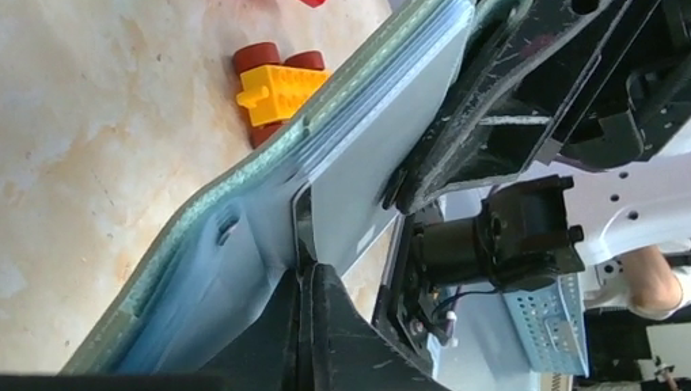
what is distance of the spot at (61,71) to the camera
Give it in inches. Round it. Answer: about 9 in
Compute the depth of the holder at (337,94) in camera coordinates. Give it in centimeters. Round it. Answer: about 12 cm
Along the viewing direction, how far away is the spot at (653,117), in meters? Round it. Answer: about 0.31 m
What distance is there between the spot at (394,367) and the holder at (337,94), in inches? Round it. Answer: about 2 in
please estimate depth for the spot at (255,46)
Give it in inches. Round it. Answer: about 13 in
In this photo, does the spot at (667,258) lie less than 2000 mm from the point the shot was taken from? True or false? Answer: true
